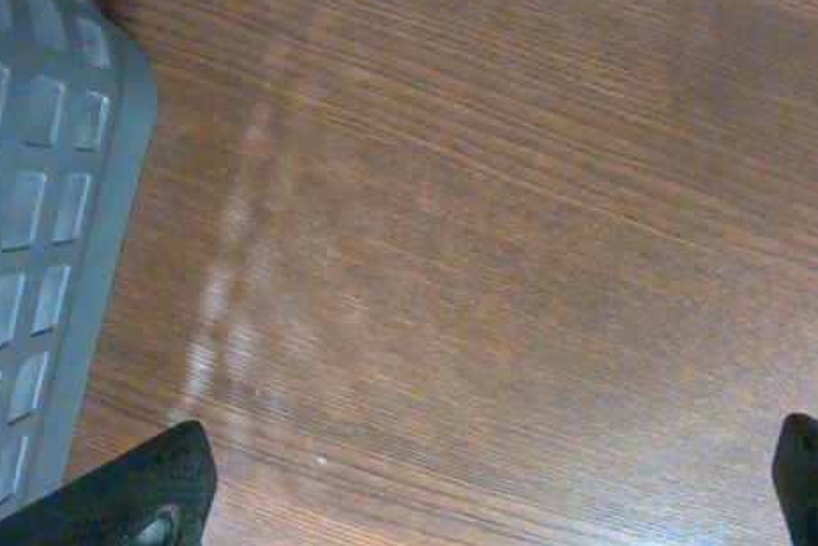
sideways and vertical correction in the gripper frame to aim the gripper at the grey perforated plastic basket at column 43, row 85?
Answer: 14.7 centimetres to the left and 3.8 centimetres up
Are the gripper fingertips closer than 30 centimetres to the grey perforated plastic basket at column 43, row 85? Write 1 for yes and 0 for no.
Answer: 1
